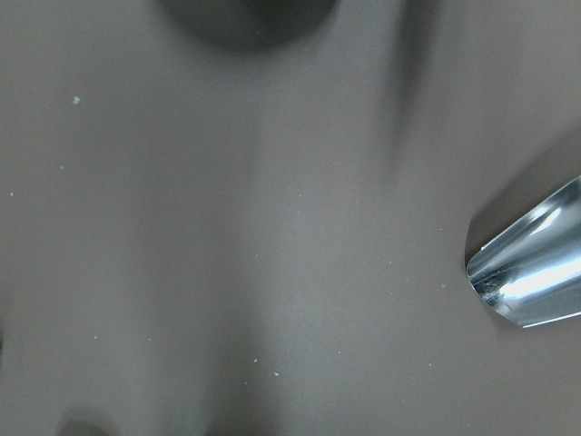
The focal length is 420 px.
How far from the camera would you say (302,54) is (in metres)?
0.291

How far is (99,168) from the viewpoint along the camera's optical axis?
0.302 metres

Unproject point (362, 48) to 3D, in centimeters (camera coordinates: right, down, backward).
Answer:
(4.9, -11.6, -29.1)

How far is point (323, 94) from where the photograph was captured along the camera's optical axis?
0.295 meters

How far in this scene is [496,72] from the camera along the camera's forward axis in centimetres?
29.3

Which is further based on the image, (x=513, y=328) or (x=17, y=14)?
(x=513, y=328)

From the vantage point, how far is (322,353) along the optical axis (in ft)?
1.062

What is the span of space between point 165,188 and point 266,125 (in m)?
0.086

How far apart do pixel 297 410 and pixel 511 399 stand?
0.169 m

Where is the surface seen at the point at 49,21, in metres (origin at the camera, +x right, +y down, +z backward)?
(-0.167, -0.134, -0.288)

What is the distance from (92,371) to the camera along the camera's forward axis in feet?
1.069

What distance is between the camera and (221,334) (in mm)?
322

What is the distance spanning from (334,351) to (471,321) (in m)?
0.107

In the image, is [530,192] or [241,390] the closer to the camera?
[530,192]

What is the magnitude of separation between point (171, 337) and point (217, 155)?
14.3cm

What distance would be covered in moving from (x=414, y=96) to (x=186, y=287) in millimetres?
216

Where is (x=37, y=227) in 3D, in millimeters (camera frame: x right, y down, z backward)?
(-187, 8, -309)

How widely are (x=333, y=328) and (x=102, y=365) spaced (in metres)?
0.182

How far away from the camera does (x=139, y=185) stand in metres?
0.304

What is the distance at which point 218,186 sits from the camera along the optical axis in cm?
30.5

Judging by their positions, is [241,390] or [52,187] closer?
[52,187]
